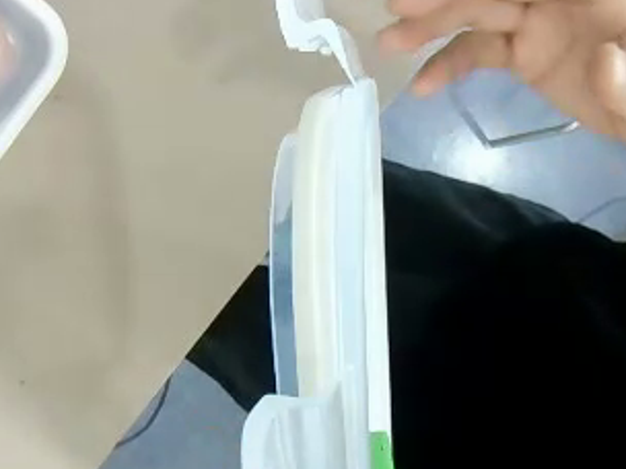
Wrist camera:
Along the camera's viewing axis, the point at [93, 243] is 20 inches out.
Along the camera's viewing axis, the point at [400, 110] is 70 inches out.
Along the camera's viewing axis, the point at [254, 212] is 23 inches out.
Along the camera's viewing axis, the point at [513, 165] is 81 inches out.
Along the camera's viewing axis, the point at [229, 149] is 22 inches out.
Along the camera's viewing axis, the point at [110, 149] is 20 inches out.
